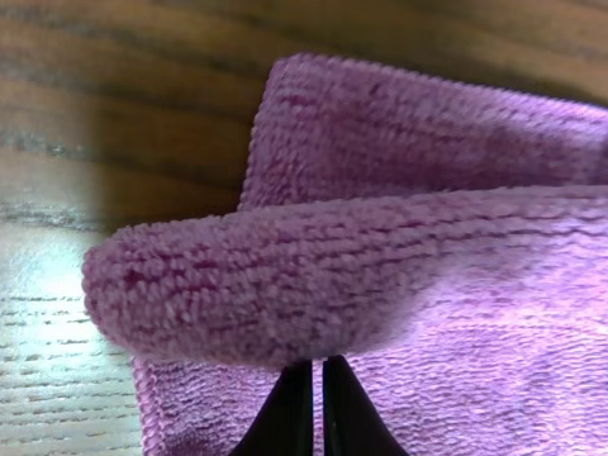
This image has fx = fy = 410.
**Question:** What depth would a depth sensor at the camera report for the spot at (459, 185)? Reply in plain English.
**Answer:** 10.4 cm.

**Question:** The spot at (359, 399) and the spot at (77, 336): which is further from the camera? Reply in plain English.
**Answer:** The spot at (77, 336) is more distant.

**Question:** Estimate how far the spot at (231, 318) lies from the spot at (77, 336) in the physical scene. Reply in plain English.
**Answer:** About 4.2 cm apart.

**Question:** What's the front-to-back distance from the spot at (72, 274) to the spot at (471, 404), relative to the camera? Reply in plain English.
**Answer:** Roughly 3.1 cm farther from the camera.

